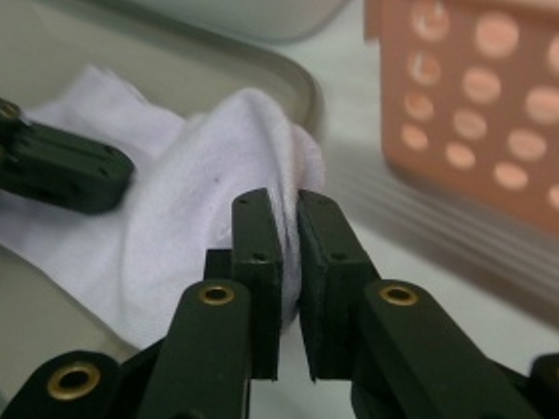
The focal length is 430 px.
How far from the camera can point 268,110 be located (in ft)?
0.369

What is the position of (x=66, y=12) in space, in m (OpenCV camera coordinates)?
(-0.133, -0.123, 0.256)

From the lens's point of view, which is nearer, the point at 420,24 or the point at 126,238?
the point at 420,24

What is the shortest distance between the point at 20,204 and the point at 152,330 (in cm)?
10.0

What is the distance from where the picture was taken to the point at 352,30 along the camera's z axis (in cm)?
20.8

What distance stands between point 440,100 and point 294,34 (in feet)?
0.343

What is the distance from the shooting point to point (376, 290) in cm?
7.3

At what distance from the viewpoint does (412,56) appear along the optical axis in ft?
0.384

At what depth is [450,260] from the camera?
14.6cm

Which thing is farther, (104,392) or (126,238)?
(126,238)

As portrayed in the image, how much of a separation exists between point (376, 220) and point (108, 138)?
117 millimetres

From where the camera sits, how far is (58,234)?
0.545ft

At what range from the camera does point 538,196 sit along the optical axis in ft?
0.431

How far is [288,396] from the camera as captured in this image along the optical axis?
131mm

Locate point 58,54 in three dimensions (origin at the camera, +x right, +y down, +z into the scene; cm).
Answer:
(-12.7, -8.9, 23.6)

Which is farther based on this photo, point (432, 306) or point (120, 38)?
point (120, 38)

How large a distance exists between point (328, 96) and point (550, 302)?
0.110 metres

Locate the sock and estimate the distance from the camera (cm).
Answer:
[220,168], 12.4 cm
